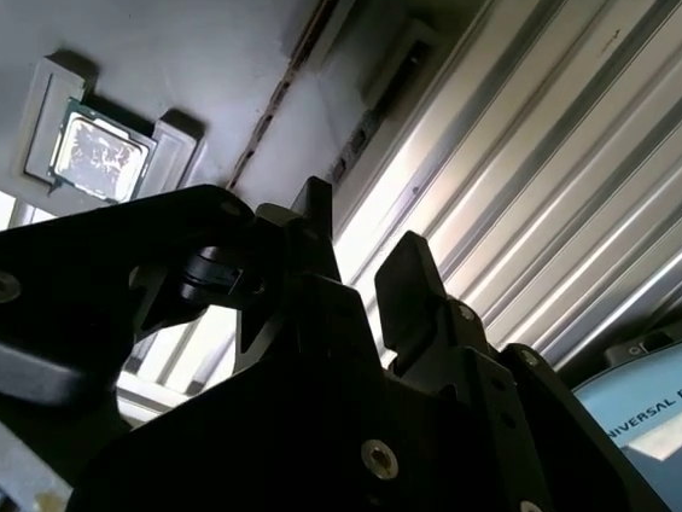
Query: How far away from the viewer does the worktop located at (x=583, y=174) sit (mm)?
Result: 225 mm
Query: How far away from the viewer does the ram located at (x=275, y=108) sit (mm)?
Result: 201 mm
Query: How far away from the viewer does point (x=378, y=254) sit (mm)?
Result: 245 mm
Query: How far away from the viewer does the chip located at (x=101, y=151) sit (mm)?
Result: 197 mm
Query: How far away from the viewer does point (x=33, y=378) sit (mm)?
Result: 61 mm
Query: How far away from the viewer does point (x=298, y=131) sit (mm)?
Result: 206 mm
